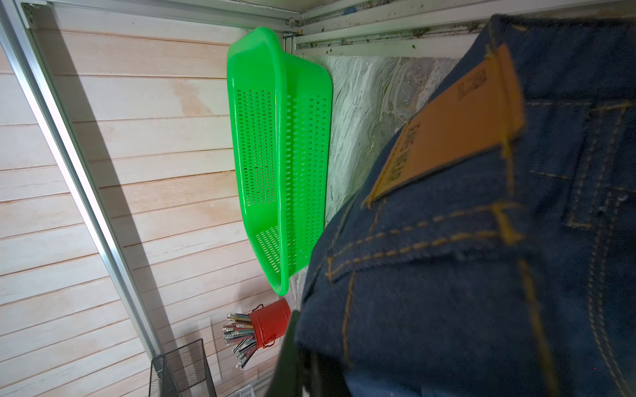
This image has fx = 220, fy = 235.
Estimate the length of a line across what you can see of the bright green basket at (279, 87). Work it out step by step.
Real size ≈ 30.7 cm
Edges: (275, 34), (296, 271)
Size in pixels = √((296 - 275)² + (271 - 34)²) = 238 px
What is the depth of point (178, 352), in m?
0.62
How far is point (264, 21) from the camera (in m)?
0.41
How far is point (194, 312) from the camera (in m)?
0.67
